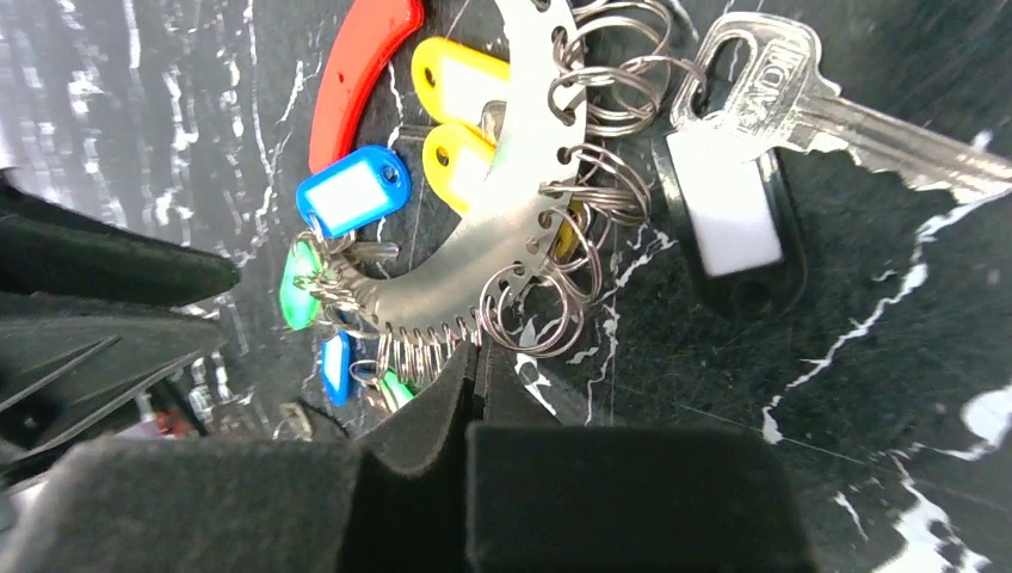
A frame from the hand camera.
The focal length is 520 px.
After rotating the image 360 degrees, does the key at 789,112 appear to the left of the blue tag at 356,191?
no
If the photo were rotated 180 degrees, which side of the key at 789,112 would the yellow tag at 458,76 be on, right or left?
right
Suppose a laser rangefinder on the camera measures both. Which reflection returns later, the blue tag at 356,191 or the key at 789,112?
the blue tag
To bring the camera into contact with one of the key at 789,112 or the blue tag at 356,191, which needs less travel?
the key
